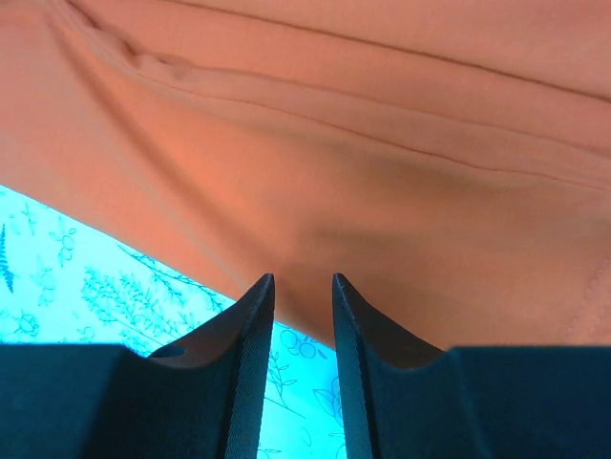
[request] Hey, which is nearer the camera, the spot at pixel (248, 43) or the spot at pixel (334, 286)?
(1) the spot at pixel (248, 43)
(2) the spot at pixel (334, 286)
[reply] 2
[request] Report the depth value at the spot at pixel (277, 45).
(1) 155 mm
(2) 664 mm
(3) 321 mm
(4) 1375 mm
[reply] 1
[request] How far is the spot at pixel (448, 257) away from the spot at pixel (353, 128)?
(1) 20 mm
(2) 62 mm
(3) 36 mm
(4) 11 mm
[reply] 2
